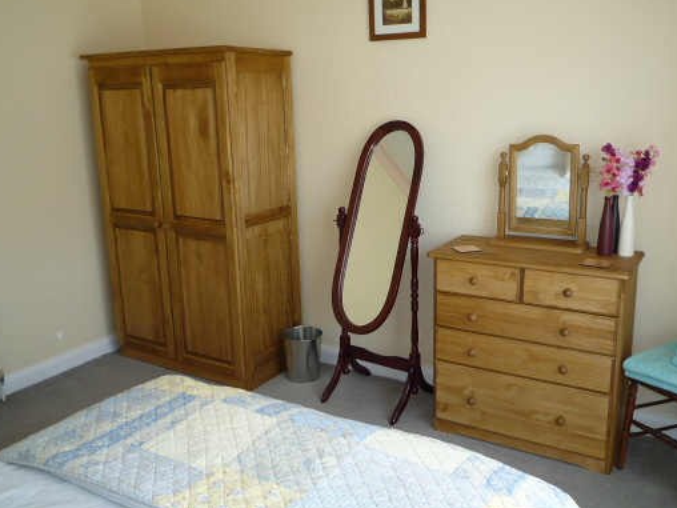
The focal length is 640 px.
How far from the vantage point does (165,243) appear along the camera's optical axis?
3.59 m

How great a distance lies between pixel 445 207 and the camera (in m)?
3.24

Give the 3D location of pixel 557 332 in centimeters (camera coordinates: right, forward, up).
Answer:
(90, 258, -32)

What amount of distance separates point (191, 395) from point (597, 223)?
1.92 meters

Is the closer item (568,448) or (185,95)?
(568,448)

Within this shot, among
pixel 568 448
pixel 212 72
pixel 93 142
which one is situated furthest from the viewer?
pixel 93 142

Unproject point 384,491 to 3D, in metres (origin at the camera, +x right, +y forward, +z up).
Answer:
(0.10, 1.43, -0.53)

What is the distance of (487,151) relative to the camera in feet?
10.0

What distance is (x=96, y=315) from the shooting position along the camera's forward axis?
4.00 m

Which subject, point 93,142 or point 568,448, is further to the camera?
point 93,142

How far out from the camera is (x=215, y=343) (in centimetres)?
354

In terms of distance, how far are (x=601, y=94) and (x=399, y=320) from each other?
1.56 metres

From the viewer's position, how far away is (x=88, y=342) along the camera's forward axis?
396 centimetres

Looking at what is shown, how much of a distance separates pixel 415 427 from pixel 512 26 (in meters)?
1.93

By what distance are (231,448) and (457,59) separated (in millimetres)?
2185

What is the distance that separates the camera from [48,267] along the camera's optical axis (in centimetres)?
369

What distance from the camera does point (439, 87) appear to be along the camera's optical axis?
10.3ft

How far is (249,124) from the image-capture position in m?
3.30

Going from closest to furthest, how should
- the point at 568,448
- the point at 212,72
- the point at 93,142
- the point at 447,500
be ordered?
the point at 447,500
the point at 568,448
the point at 212,72
the point at 93,142

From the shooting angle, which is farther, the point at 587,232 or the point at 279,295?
the point at 279,295

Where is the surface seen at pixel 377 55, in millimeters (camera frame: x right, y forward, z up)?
(204, 3286, 1026)

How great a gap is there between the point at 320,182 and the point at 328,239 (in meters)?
0.33

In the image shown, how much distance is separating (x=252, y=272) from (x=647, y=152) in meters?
2.00
